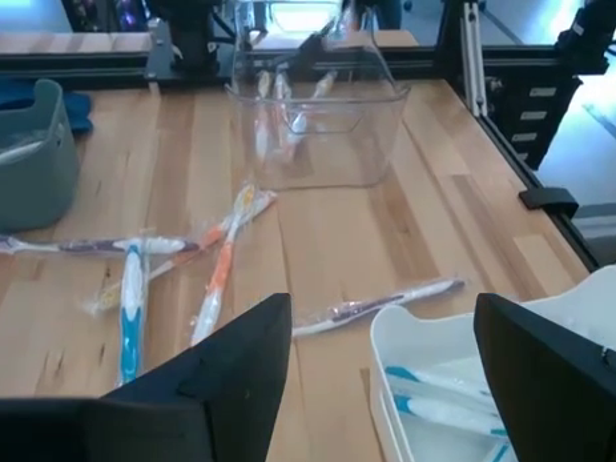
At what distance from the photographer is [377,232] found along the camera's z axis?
0.406 metres

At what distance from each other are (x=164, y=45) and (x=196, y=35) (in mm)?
93

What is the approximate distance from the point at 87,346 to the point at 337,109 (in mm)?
270

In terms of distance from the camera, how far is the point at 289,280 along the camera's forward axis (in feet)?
1.202

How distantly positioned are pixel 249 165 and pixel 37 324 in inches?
8.68

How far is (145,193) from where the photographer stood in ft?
1.466

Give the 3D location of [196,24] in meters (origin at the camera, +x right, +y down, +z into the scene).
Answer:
(-0.138, -0.259, 0.558)

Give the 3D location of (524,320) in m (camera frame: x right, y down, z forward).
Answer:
(0.044, 0.018, 0.083)

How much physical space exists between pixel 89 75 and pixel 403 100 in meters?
0.433

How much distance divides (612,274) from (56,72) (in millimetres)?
674

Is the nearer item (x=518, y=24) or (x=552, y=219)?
(x=552, y=219)

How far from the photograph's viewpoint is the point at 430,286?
35.5 centimetres

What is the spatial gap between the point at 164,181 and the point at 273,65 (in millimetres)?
243

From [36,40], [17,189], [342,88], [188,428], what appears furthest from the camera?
[36,40]

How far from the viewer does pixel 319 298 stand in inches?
13.87

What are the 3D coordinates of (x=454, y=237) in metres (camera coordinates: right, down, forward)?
(0.141, 0.006, 0.401)

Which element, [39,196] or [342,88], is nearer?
[39,196]

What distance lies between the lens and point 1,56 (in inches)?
24.43

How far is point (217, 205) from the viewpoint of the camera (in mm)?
435

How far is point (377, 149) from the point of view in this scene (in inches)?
16.54

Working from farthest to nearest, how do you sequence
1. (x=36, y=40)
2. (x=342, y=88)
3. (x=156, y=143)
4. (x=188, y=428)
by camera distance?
(x=36, y=40) → (x=342, y=88) → (x=156, y=143) → (x=188, y=428)

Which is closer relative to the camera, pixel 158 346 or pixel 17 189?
pixel 158 346

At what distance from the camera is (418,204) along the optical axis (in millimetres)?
435
